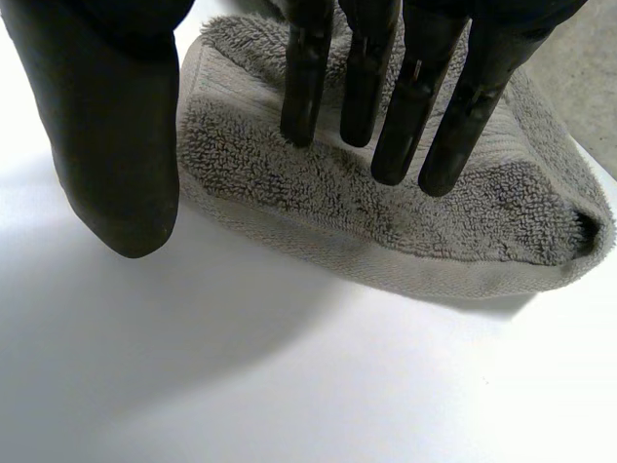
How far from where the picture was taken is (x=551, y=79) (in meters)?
0.598

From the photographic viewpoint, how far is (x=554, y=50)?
588 mm

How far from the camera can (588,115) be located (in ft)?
1.892

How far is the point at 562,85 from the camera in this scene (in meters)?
0.590

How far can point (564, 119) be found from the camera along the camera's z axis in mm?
596

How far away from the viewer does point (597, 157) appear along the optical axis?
0.579m

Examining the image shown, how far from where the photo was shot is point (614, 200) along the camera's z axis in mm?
515
